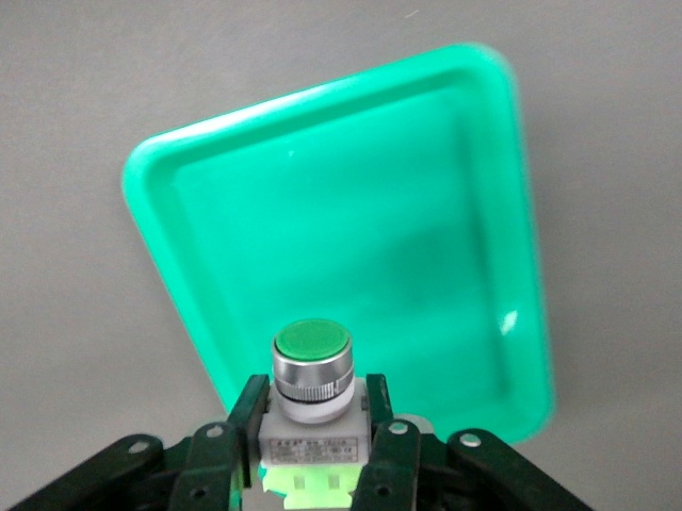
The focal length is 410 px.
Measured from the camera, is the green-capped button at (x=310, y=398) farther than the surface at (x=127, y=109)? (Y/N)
N

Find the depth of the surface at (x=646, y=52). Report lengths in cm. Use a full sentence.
The surface at (x=646, y=52) lies at roughly 29.0 centimetres from the camera.

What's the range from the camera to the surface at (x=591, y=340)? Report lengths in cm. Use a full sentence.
Along the camera's viewing axis, the surface at (x=591, y=340) is 37.1 centimetres out.

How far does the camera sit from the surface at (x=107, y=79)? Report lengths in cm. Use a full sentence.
The range from the camera to the surface at (x=107, y=79) is 27.3 centimetres.

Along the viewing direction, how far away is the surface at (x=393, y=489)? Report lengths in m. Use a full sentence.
The z-distance from the camera to the surface at (x=393, y=489) is 0.086 metres.

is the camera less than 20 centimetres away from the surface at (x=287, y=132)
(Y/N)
N

